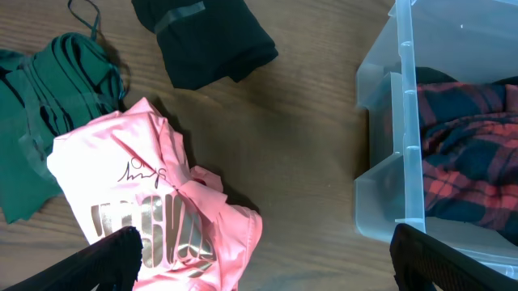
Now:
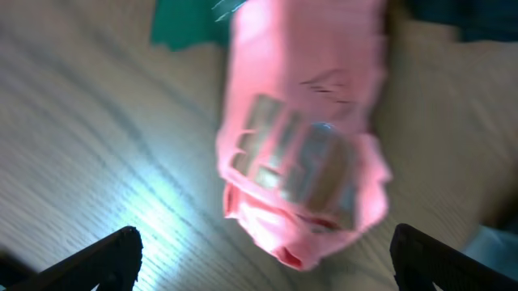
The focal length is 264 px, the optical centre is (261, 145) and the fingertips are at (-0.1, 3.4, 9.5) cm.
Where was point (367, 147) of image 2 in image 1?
[195, 190]
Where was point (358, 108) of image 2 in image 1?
[170, 170]
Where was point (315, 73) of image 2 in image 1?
[122, 169]
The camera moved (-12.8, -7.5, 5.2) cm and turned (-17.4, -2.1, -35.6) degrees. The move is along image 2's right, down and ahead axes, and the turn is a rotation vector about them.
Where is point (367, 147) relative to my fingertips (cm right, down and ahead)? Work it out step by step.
In image 1: (195, 190)
Lens distortion: small
Corrected for the turn = (195, 190) rotated by (17.4, 2.1, 35.6) degrees = (214, 70)
Disparity in x = 214 - 367 = -153 px
Pixels from centre = 214 - 261 = -47 px
Depth = (focal length × move right - pixels from centre × move ahead) / disparity = (264 × (-12.8) - (-47) × 5.2) / (-153) = (-3379.2 - (-244.4)) / (-153) = -3134.8 / (-153) = 20.5 cm
Right of the camera = (x - centre x) × depth / focal length = (367 - 261) × 20.5 / 264 = 8.2 cm
Down from the camera = (y - centre y) × depth / focal length = (147 - 145) × 20.5 / 264 = 0.2 cm
Offset = (right, down, depth) - fingertips = (8.2, 0.2, 20.5) - (-0.1, 3.4, 9.5) = (8.3, -3.2, 11.0) cm
Is that point where the fingertips would close? no
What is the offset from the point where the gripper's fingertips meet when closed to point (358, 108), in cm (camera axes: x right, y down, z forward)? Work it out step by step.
In image 1: (170, 170)
Lens distortion: small
Corrected for the turn = (170, 170) rotated by (17.4, 2.1, 35.6) degrees = (203, 37)
Disparity in x = 203 - 358 = -155 px
Pixels from centre = 203 - 261 = -58 px
Depth = (focal length × move right - pixels from centre × move ahead) / disparity = (264 × (-12.8) - (-58) × 5.2) / (-155) = (-3379.2 - (-301.6)) / (-155) = -3077.6 / (-155) = 19.9 cm
Right of the camera = (x - centre x) × depth / focal length = (358 - 261) × 19.9 / 264 = 7.3 cm
Down from the camera = (y - centre y) × depth / focal length = (108 - 145) × 19.9 / 264 = -2.8 cm
Offset = (right, down, depth) - fingertips = (7.3, -2.8, 19.9) - (-0.1, 3.4, 9.5) = (7.4, -6.2, 10.4) cm
Is that point where the fingertips would close? no
